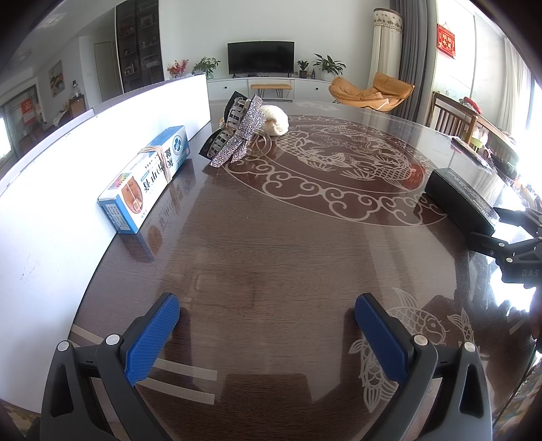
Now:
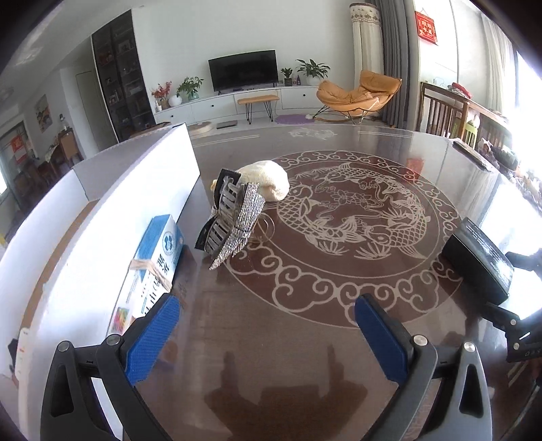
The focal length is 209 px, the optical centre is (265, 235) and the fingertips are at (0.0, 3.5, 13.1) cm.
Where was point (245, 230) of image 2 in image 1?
[247, 133]
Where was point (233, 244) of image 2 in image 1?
[235, 145]
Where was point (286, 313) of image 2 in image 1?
[273, 199]
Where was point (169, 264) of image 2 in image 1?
[174, 162]
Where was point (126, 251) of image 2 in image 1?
[138, 142]
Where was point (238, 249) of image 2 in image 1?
[238, 153]
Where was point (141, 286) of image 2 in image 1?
[147, 160]
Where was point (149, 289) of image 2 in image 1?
[153, 167]
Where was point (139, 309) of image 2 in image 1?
[140, 175]
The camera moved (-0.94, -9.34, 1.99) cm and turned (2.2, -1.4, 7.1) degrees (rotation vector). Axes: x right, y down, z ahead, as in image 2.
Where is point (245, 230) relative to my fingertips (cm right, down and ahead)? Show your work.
Same point in image 1: (247, 133)
Lens distortion: too large to triangulate
Depth ≈ 19.3 cm
Right of the camera = (x − centre x) × depth / focal length = (245 − 265) × 19.3 / 209 = -1.8 cm
Down from the camera = (y − centre y) × depth / focal length = (230 − 235) × 19.3 / 209 = -0.5 cm
From the fingertips = (right, down, depth) − fingertips = (-1.8, -0.5, 19.3) − (0.0, 3.5, 13.1) = (-1.8, -4.0, 6.2) cm
If I closed now, would that point be between the fingertips? no
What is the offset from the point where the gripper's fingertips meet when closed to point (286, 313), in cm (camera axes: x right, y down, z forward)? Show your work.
Same point in image 1: (273, 199)
Lens distortion: small
Without the rotation = (273, 199) rotated by (-2.2, 1.4, -7.1) degrees = (274, 206)
Shift in y = 206 − 313 = -107 px
Pixels from centre = 206 − 235 = -29 px
Depth = (focal length × move down − pixels from centre × move ahead) / shift = (209 × (-9.34) − (-29) × 1.99) / (-107) = (-1952.06 − (-57.71)) / (-107) = -1894.35 / (-107) = 17.7 cm
Right of the camera ≈ 1.9 cm
Down from the camera ≈ 7.0 cm
From the fingertips = (right, down, depth) − fingertips = (1.9, 7.0, 17.7) − (0.0, 3.5, 13.1) = (1.9, 3.5, 4.6) cm
If I closed now, would that point be between the fingertips? no
